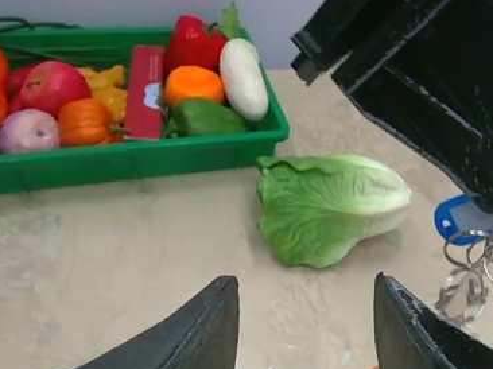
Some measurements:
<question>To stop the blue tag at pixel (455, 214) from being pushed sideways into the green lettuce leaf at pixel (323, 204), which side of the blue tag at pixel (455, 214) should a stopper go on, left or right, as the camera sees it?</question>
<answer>left</answer>
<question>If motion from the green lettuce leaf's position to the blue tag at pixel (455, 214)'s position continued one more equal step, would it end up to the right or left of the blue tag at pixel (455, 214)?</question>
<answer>right</answer>
